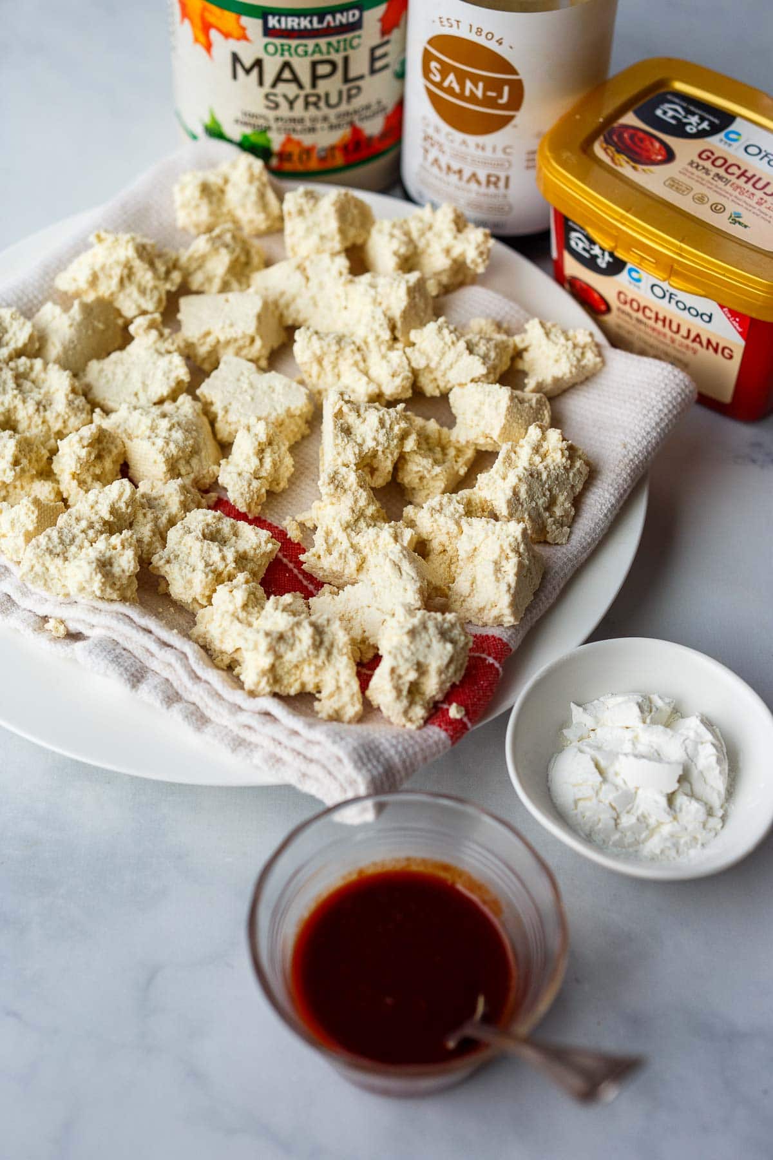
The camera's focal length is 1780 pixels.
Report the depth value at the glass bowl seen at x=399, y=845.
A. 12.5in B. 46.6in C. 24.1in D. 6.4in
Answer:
C.
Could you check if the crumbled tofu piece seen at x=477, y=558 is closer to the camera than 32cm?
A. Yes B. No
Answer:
B.
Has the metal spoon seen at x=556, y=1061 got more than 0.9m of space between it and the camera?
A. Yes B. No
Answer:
B.
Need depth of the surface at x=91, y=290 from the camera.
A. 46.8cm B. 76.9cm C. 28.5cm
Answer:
B.
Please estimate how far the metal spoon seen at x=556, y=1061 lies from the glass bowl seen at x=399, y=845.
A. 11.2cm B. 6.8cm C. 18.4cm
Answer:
A.
